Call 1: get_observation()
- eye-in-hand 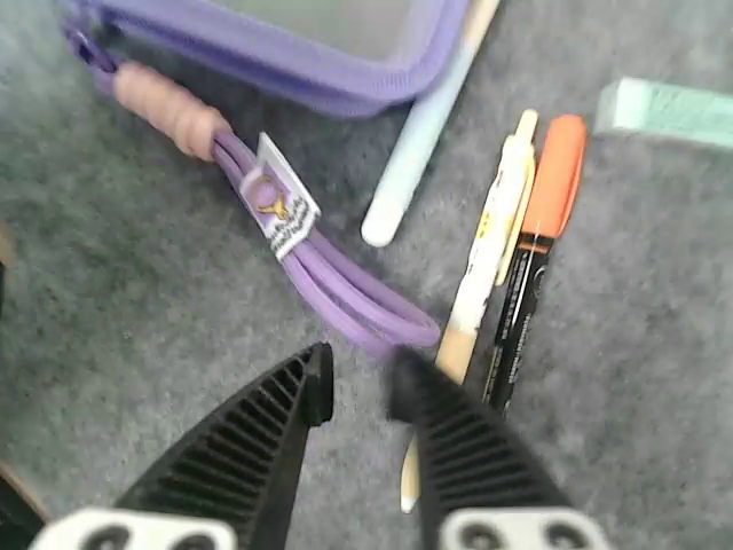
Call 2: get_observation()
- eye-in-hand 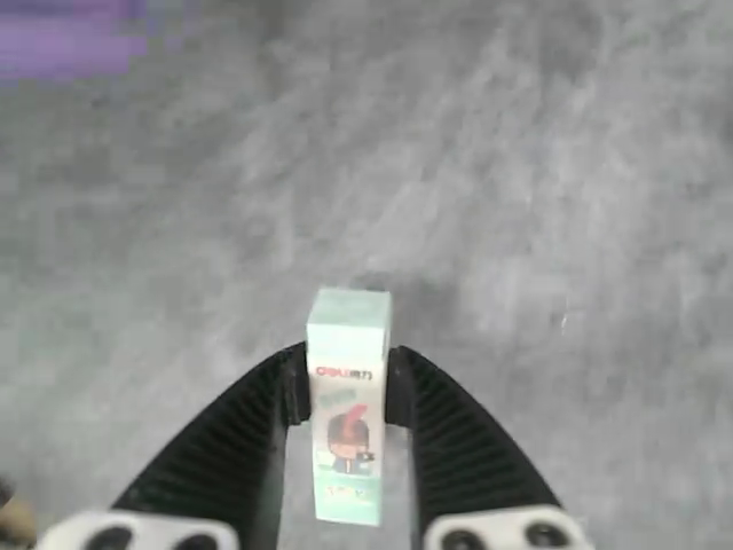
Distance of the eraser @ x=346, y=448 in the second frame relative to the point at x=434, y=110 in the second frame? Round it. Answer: The vector from the point at x=434, y=110 in the second frame to the eraser @ x=346, y=448 in the second frame has a length of 8 centimeters.
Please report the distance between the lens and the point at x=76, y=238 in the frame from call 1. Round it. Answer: The image puts the point at x=76, y=238 in the frame from call 1 at a depth of 17 centimeters.
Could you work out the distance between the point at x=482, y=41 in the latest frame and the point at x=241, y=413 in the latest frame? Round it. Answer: The Euclidean distance from the point at x=482, y=41 in the latest frame to the point at x=241, y=413 in the latest frame measures 8 centimeters.
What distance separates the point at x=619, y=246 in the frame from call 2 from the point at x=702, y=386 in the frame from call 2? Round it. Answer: Straight-line distance, the point at x=619, y=246 in the frame from call 2 to the point at x=702, y=386 in the frame from call 2: 5 centimeters.
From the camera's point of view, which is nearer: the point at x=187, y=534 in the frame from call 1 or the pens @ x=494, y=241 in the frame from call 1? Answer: Comparing how far the point at x=187, y=534 in the frame from call 1 and the pens @ x=494, y=241 in the frame from call 1 are from the camera, the nearer is the point at x=187, y=534 in the frame from call 1.
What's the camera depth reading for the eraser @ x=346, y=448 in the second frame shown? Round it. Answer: From the look of it, the eraser @ x=346, y=448 in the second frame shown is 13 centimeters from the camera.
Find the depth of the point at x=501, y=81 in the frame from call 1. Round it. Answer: The point at x=501, y=81 in the frame from call 1 appears at a camera distance of 18 centimeters.
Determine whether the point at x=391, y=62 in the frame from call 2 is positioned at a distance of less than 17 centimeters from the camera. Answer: yes
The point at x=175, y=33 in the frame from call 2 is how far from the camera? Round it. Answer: The depth of the point at x=175, y=33 in the frame from call 2 is 10 centimeters.
